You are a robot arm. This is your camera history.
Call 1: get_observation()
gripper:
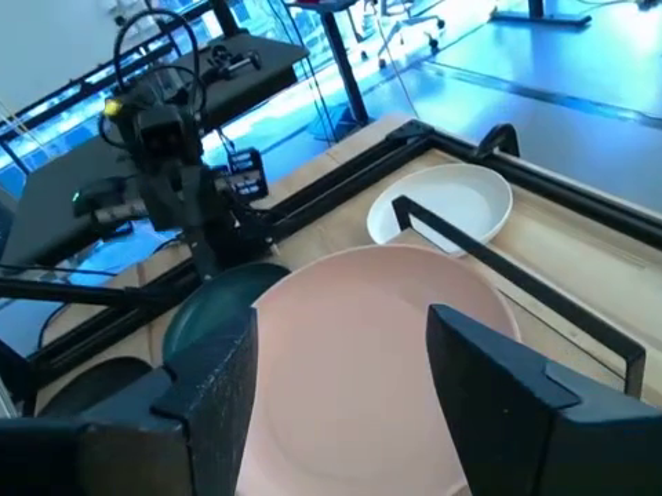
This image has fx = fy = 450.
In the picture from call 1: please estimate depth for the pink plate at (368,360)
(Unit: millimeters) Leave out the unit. 303
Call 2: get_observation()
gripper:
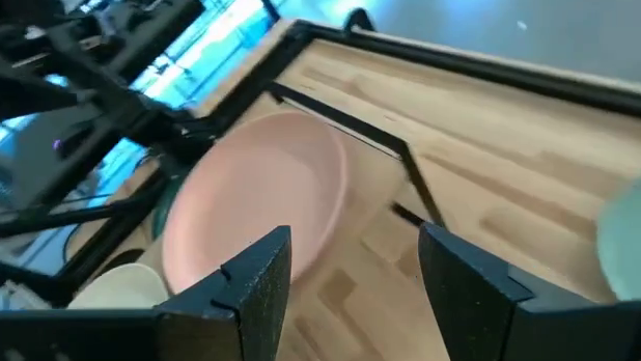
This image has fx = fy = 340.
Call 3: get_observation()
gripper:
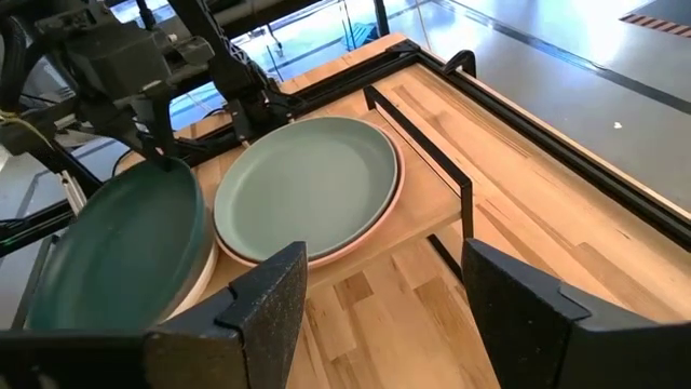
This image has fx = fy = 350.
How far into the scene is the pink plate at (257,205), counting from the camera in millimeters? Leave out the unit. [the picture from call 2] 328
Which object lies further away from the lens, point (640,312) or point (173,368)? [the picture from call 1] point (640,312)
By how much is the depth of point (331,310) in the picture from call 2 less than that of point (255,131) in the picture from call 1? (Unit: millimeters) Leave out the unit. 2922
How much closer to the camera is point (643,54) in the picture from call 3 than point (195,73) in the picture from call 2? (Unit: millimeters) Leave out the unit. 988
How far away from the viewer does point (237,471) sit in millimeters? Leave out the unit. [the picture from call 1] 87
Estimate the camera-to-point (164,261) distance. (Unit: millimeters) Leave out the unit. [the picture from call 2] 309
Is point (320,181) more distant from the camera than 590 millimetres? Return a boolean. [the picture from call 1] true
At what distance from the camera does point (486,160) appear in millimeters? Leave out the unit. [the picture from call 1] 657
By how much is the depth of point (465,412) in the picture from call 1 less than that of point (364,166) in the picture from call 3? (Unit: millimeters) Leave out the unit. 278
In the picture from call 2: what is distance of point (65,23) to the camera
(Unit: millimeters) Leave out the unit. 339
